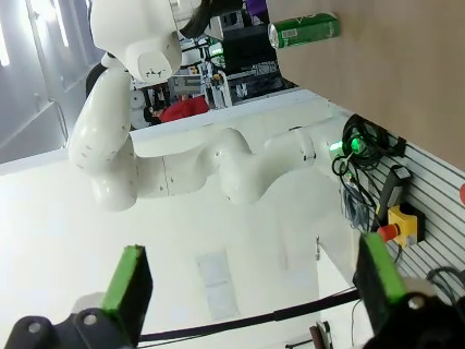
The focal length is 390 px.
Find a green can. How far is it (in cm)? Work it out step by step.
Location: (321, 26)
Endpoints: (301, 16), (306, 43)
Apparent span = √((306 − 301)² + (43 − 16)²) = 27 px
True span ≈ 5.2 cm
Distance = focal length × true span ÷ apparent span = 390 × 5.2 ÷ 27 = 75.1 cm
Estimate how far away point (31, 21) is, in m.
3.803
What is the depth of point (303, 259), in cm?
234.3
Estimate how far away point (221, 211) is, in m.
2.144
